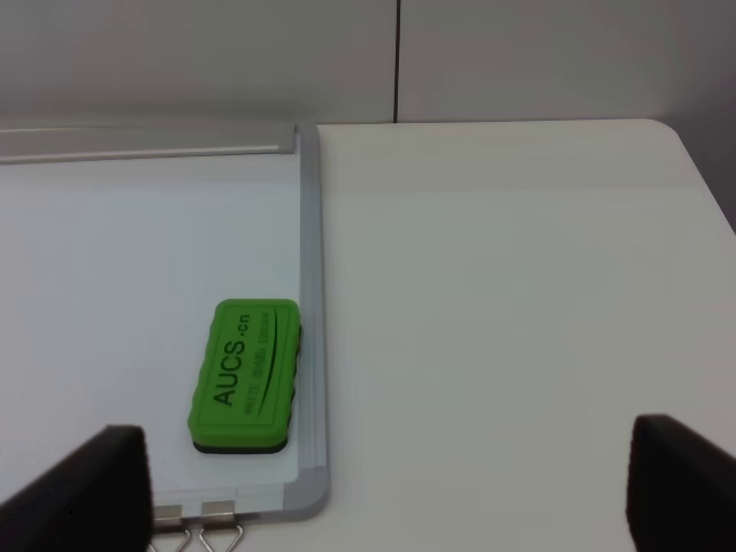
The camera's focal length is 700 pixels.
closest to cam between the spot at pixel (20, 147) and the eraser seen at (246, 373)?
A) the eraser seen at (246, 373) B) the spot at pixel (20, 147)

A

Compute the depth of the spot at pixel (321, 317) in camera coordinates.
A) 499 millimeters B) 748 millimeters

A

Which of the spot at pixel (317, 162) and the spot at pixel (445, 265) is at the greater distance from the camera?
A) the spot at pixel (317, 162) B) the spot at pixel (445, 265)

A

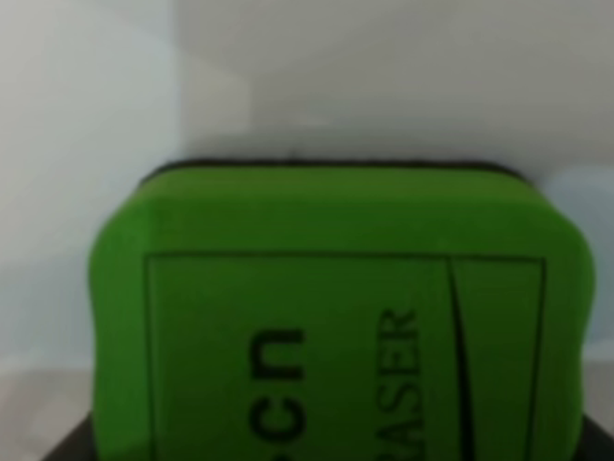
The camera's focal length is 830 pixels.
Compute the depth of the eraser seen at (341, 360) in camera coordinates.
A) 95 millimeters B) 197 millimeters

A

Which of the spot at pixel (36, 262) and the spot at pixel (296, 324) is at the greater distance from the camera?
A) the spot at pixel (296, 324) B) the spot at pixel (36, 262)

B

